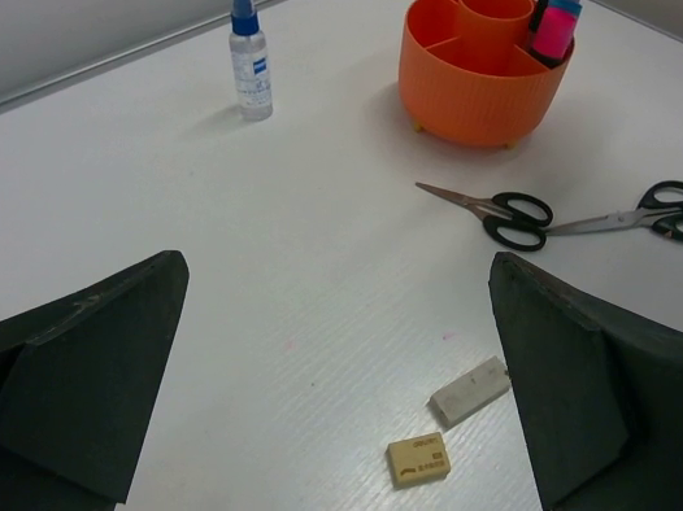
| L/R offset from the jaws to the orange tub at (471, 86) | right: 9.8 centimetres |
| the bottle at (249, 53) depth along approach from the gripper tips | 29.3 centimetres |
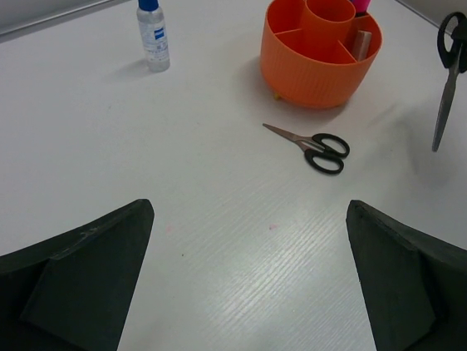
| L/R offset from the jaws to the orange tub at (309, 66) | right: 6.2 centimetres |
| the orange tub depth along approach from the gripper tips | 24.4 centimetres |
